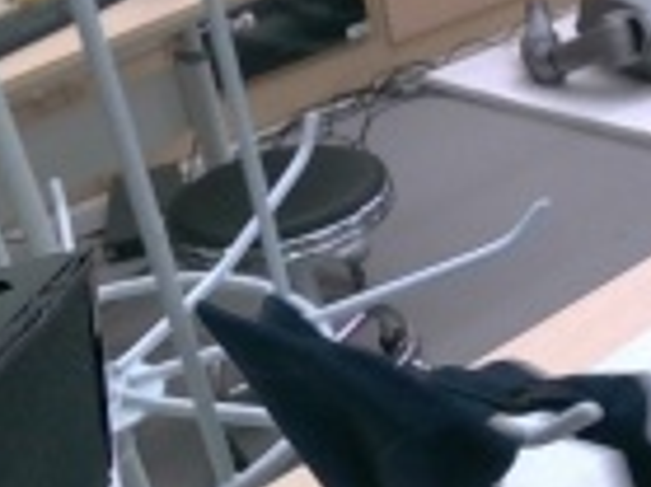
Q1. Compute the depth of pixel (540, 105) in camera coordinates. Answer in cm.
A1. 254.1 centimeters

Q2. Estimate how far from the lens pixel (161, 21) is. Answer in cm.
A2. 148.3 centimeters

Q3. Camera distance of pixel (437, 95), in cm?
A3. 288.4 centimeters

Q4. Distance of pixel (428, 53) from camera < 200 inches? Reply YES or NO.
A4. YES

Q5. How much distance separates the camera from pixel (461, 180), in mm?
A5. 2343 millimeters

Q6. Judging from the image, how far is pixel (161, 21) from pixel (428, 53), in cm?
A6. 175.7 centimeters

